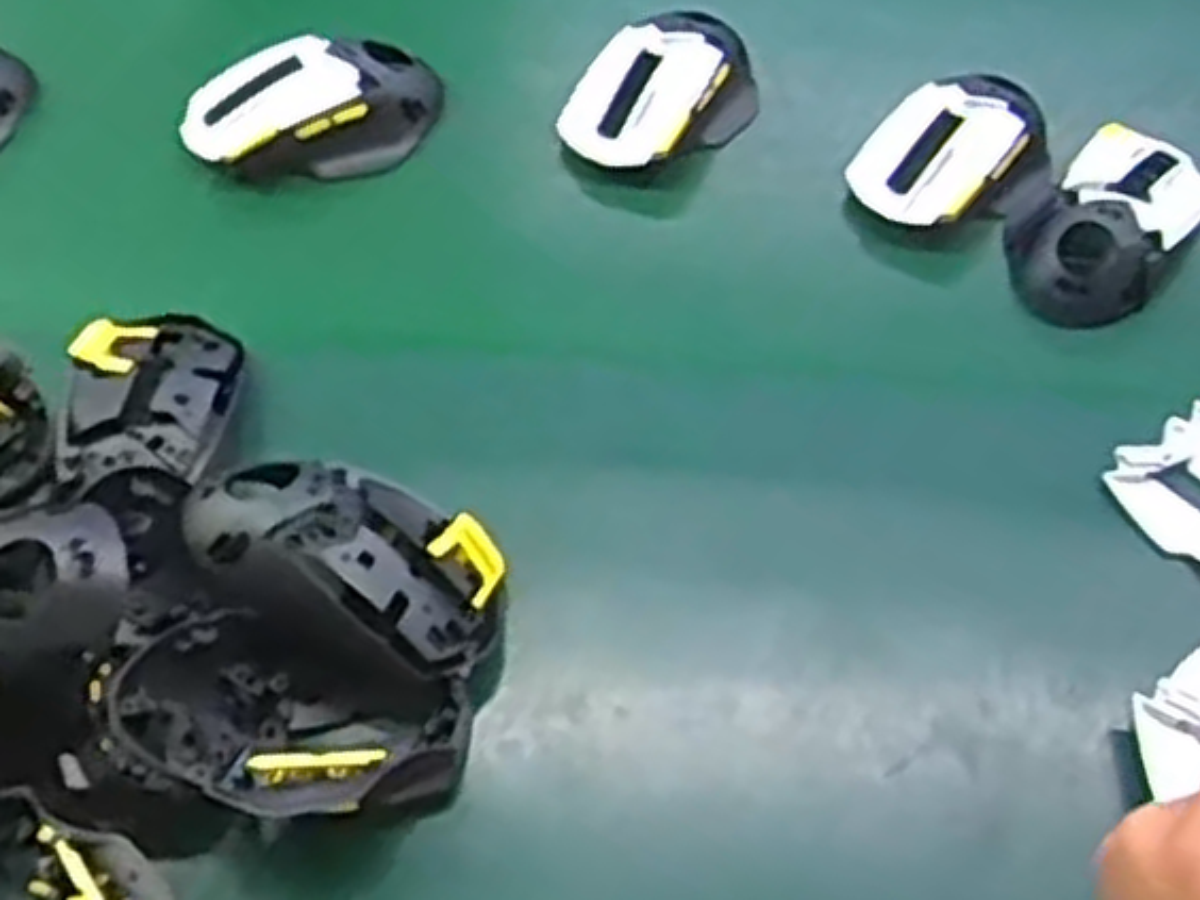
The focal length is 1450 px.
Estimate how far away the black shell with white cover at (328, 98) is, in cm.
68.7
